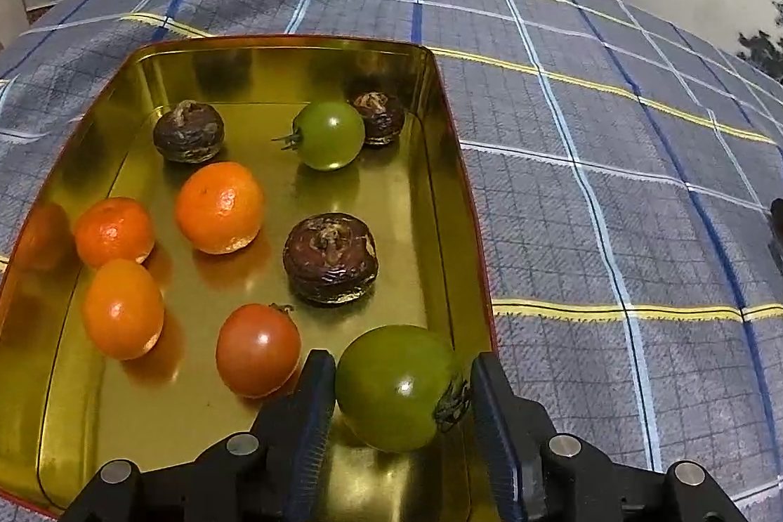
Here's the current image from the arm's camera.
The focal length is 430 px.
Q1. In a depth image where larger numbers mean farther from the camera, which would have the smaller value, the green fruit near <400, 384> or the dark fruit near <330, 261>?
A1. the green fruit

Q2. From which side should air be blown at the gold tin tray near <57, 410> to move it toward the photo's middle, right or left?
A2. left

